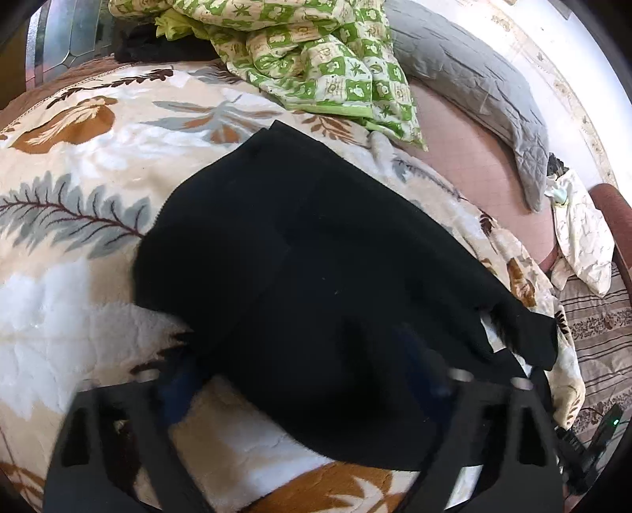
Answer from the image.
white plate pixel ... No white plate in view
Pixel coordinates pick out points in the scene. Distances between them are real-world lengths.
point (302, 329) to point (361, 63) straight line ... 383 mm
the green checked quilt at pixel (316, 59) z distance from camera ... 266 mm
